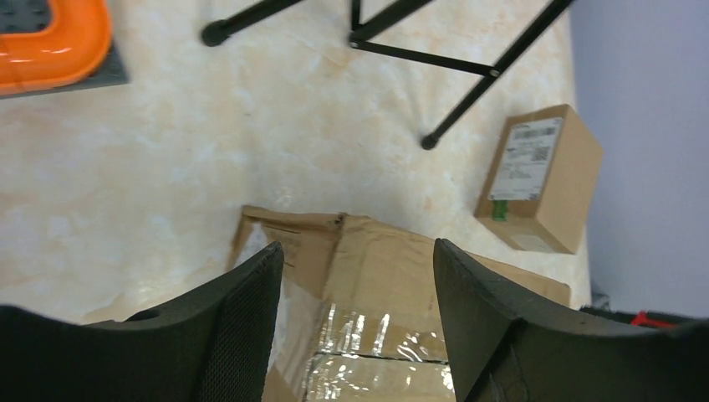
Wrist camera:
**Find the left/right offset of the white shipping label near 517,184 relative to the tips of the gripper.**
right by 21.4 centimetres

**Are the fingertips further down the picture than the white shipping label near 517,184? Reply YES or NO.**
YES

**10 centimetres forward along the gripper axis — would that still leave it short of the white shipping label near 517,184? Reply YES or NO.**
YES

